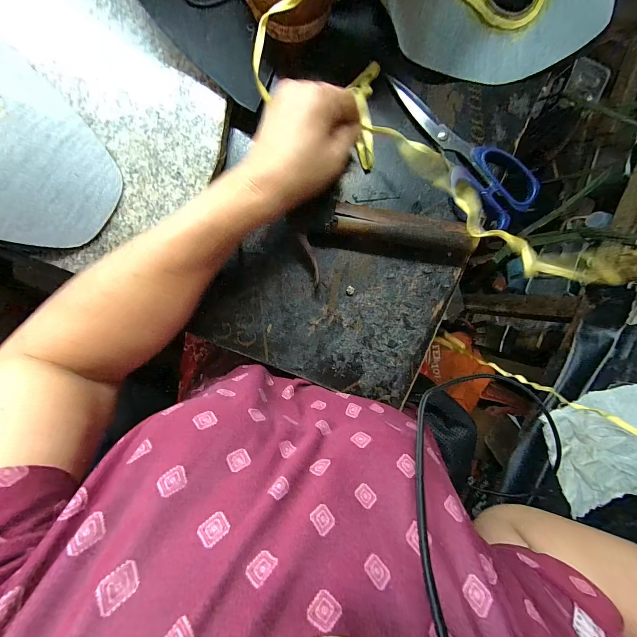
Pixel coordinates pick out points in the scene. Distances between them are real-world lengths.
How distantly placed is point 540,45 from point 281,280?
1.137ft

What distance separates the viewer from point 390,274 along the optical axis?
30.6cm

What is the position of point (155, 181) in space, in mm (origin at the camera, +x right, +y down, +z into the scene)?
(-147, -123, 269)

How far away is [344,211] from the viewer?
10.92 inches

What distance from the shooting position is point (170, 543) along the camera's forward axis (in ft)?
0.463

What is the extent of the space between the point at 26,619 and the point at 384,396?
0.269 meters

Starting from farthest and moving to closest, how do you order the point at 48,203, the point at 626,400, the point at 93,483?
the point at 626,400 > the point at 48,203 > the point at 93,483

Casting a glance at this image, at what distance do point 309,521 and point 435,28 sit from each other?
0.396m

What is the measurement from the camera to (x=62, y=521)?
141mm

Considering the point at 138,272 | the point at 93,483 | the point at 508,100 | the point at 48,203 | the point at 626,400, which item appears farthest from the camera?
the point at 626,400

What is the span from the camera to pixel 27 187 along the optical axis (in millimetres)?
231

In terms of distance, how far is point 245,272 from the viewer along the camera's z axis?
0.299 metres

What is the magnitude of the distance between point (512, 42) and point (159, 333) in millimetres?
432

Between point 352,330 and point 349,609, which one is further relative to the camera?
point 352,330

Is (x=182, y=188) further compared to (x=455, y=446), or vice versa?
(x=455, y=446)

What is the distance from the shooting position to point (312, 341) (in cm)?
30.4

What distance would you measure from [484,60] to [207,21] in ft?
0.862

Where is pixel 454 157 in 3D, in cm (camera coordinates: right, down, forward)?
(13.7, -16.2, 30.1)

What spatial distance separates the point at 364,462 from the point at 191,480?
11.1 centimetres

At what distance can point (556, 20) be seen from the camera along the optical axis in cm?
29.4

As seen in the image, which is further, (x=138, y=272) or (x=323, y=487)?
(x=138, y=272)

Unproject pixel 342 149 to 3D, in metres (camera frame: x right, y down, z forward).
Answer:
(0.019, -0.135, 0.239)

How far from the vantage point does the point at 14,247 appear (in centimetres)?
24.8
